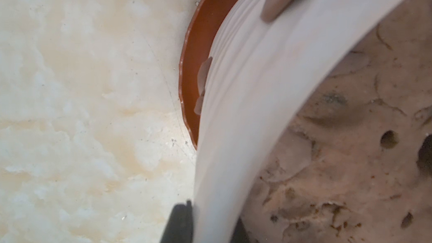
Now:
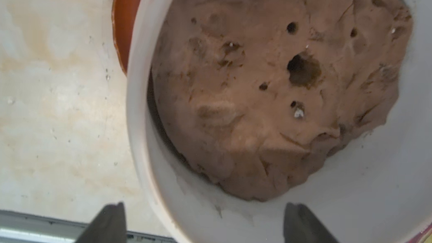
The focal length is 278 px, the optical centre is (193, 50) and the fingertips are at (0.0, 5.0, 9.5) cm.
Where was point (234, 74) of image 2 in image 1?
[359, 235]
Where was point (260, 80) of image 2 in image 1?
[396, 220]
